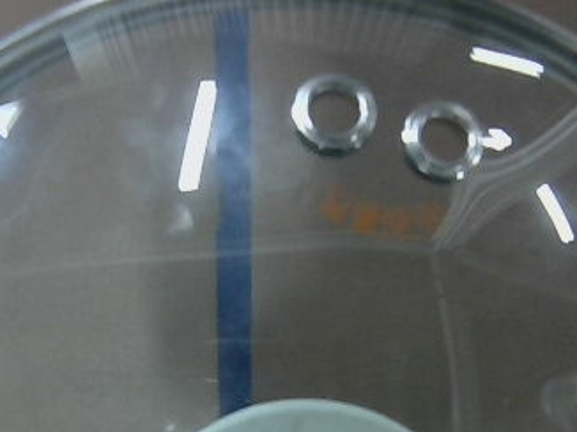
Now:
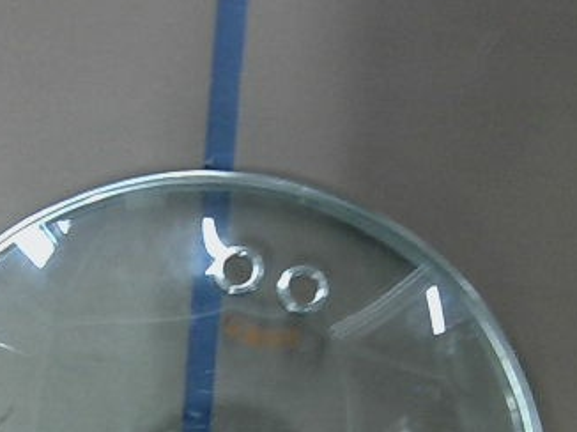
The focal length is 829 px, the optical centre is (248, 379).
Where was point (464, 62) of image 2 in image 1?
out of view
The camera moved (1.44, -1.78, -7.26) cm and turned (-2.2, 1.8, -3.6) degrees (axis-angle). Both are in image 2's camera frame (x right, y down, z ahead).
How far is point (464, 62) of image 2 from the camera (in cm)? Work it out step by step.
Same point in image 1: out of view, so can't triangulate
Depth by eye ≈ 26.6 cm
